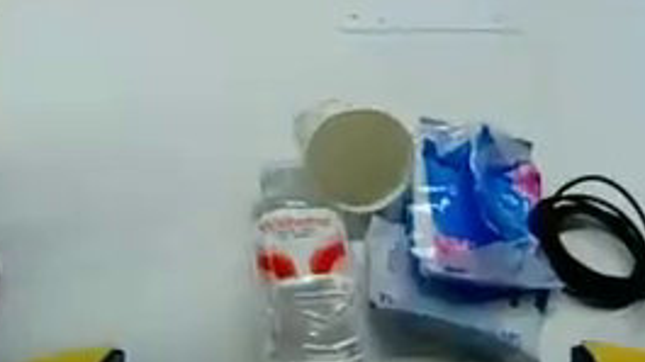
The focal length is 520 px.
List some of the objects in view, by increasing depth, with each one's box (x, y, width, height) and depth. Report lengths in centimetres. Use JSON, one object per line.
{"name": "white paper cup", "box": [295, 102, 119, 112], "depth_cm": 31.7}
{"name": "blue plastic packet", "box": [409, 119, 151, 175], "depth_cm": 33.8}

